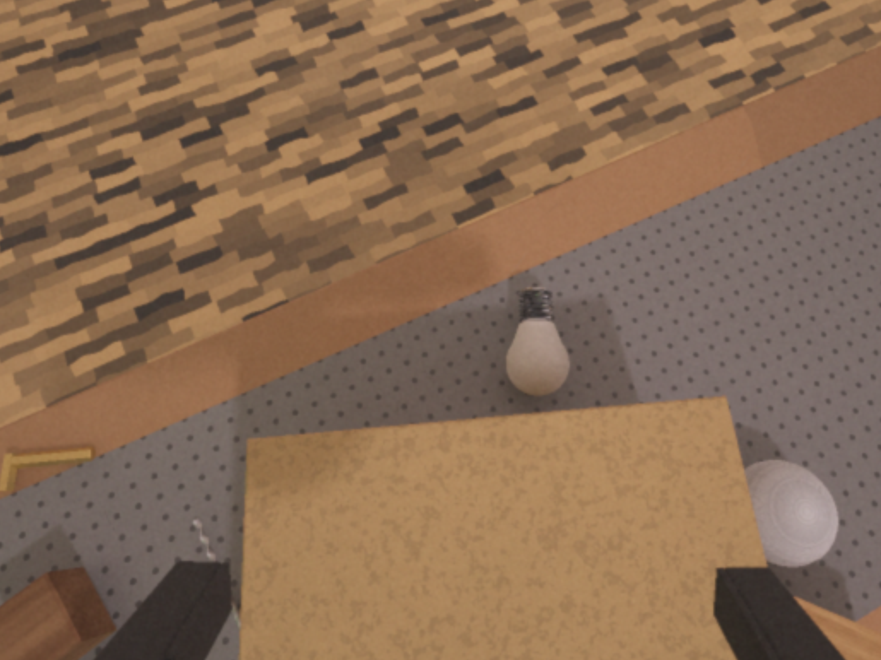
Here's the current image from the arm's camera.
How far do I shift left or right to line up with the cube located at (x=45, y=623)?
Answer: left 16.2 cm
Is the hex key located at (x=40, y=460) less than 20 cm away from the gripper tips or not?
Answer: nope
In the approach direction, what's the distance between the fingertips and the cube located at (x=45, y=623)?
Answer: 10.1 cm
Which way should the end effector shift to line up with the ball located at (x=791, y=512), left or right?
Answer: right
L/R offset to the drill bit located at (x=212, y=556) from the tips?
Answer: left 11.3 cm
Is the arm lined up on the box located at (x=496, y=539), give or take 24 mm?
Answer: nope
